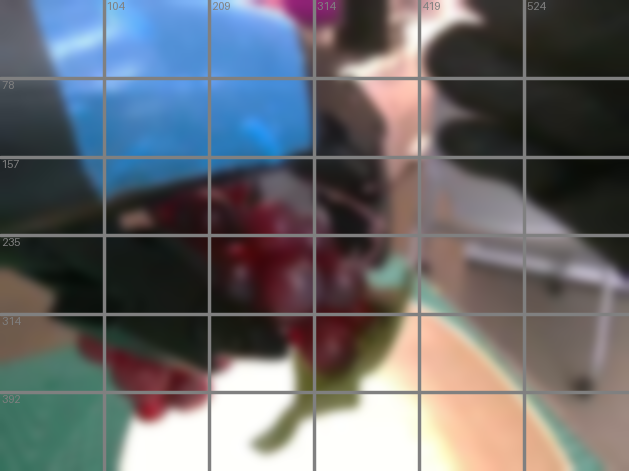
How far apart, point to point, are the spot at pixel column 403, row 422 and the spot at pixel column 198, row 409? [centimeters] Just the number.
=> 14.9
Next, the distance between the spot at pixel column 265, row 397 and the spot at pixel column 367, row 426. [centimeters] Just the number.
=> 8.1
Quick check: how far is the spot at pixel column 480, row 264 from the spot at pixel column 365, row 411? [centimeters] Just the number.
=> 162.4
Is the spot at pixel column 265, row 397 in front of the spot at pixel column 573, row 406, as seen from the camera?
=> Yes
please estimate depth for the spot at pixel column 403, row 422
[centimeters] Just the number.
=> 28.2
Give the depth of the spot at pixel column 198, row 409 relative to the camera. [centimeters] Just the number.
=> 26.9
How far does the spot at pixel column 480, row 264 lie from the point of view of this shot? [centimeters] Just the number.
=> 174.9
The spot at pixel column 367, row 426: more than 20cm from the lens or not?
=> Yes
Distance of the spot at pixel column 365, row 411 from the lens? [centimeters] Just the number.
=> 29.3
